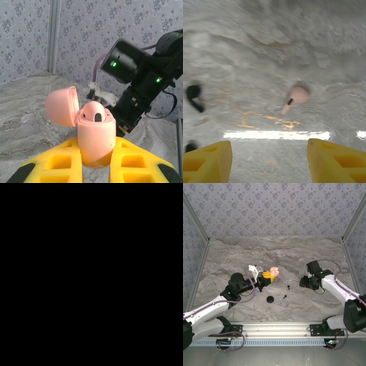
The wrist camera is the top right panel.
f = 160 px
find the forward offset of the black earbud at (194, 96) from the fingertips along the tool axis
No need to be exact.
9 cm

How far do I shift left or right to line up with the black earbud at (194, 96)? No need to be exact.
8 cm left

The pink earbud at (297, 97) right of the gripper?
yes

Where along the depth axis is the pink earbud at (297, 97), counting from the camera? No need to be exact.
14 cm

